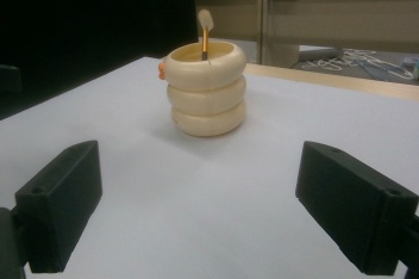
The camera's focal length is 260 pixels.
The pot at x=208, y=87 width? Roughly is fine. roughly 4 inches
